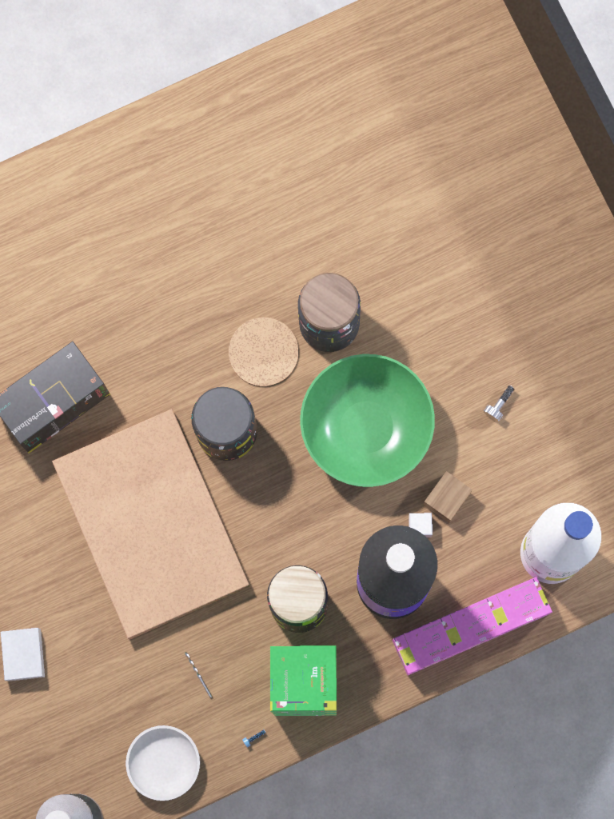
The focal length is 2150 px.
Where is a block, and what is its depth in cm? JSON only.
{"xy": [22, 654], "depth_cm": 259.4}
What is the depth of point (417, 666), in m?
2.573
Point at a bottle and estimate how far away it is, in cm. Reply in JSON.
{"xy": [560, 543], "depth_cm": 240.2}
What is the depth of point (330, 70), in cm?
273.9
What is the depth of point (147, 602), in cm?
260.5
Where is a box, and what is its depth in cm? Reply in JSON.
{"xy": [150, 524], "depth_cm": 262.1}
